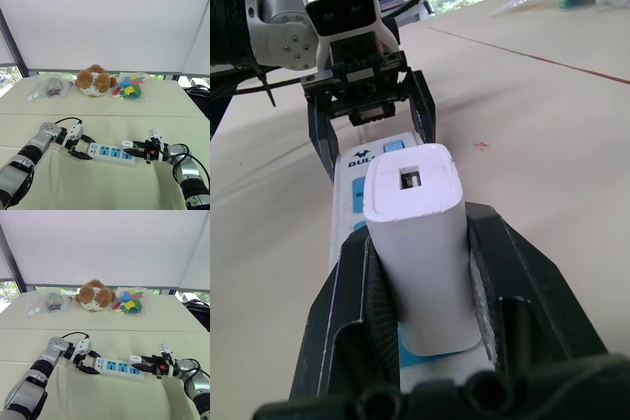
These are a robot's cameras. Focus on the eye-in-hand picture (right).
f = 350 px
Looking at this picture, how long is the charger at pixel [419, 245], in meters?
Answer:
Somewhere around 0.055 meters.
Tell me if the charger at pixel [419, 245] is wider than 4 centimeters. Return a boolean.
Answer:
False
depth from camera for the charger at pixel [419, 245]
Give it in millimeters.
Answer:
73 millimeters from the camera.
